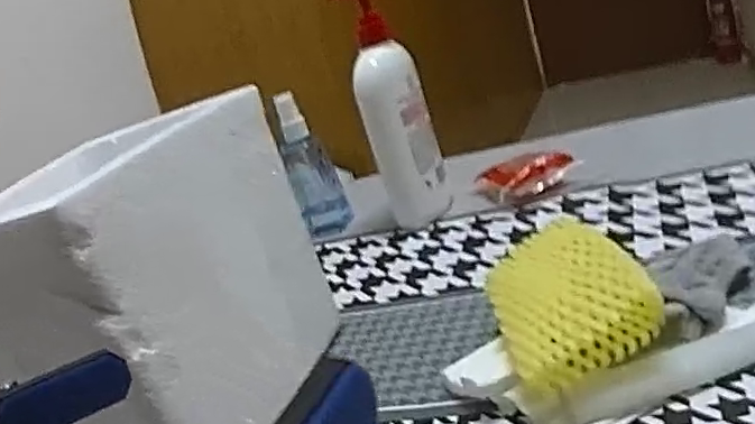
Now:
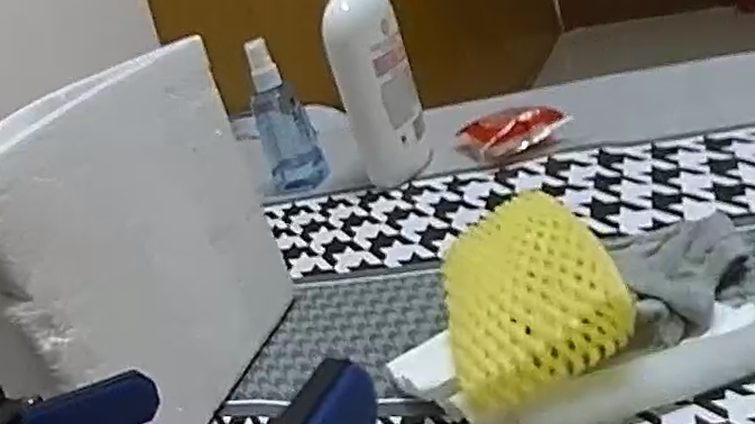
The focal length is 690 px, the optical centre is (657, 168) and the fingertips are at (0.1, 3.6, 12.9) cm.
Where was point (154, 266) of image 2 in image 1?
[223, 291]
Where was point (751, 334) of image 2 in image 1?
out of view
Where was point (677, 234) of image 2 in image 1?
[688, 253]
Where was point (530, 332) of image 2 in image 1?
[578, 327]
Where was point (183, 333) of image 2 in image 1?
[247, 353]
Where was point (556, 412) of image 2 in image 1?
[601, 396]
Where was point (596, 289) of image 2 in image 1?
[632, 290]
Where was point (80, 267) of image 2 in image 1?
[162, 287]
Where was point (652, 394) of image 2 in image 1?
[680, 379]
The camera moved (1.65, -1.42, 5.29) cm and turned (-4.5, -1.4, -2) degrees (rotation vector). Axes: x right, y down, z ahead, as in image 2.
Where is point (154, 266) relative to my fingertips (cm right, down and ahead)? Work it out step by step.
Match in image 1: (223, 291)
Lens distortion: too large to triangulate
Depth by eye ≈ 24.8 cm
Right of the camera ≈ -22.8 cm
Down from the camera ≈ 4.4 cm
Offset = (right, down, depth) - fingertips = (-22.8, 4.4, 24.8) - (0.1, 3.6, 12.9) = (-22.9, 0.8, 11.9) cm
Would the fingertips close on that exact spot? no
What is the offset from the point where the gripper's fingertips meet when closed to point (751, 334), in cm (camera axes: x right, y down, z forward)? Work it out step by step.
Match in image 1: out of view, so can't triangulate
Depth by eye ≈ 26.3 cm
Right of the camera ≈ 3.7 cm
Down from the camera ≈ 6.5 cm
Offset = (right, down, depth) - fingertips = (3.7, 6.5, 26.3) - (0.1, 3.6, 12.9) = (3.6, 2.9, 13.4) cm
Would the fingertips close on that exact spot? no
